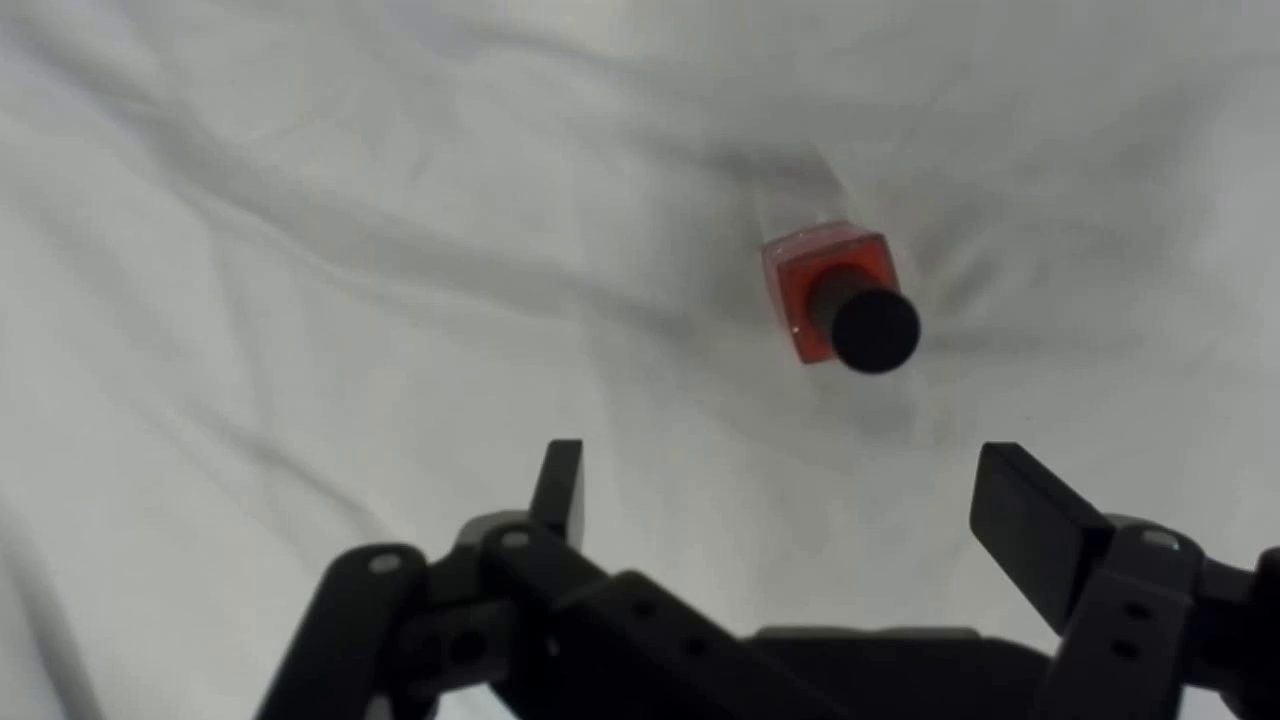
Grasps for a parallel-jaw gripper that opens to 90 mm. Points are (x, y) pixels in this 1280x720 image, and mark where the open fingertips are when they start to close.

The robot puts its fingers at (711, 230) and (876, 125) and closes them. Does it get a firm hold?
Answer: No

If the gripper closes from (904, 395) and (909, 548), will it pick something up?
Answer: No

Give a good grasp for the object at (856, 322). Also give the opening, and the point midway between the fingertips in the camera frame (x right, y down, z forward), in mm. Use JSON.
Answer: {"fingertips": [[775, 369], [914, 241]], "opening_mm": 43, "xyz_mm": [47, -13, 173]}

